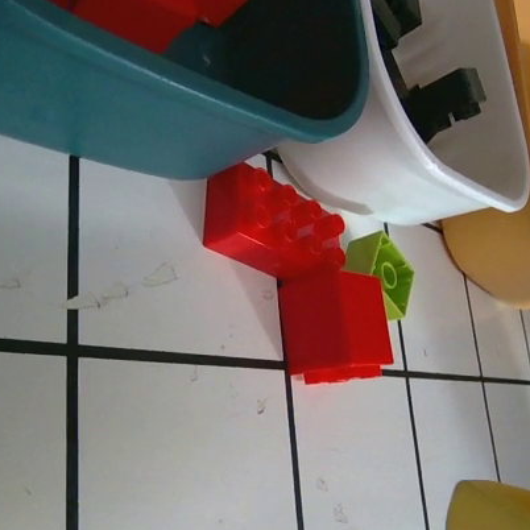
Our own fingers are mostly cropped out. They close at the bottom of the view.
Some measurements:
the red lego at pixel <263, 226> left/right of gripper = right
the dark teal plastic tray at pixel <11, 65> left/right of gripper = left
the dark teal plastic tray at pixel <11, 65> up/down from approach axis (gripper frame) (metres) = 0.071 up
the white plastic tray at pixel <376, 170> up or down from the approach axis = up
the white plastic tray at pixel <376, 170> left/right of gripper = right
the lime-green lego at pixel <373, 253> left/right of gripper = right
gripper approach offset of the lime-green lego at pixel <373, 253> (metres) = 0.163
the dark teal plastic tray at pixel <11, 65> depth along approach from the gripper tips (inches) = 2.3
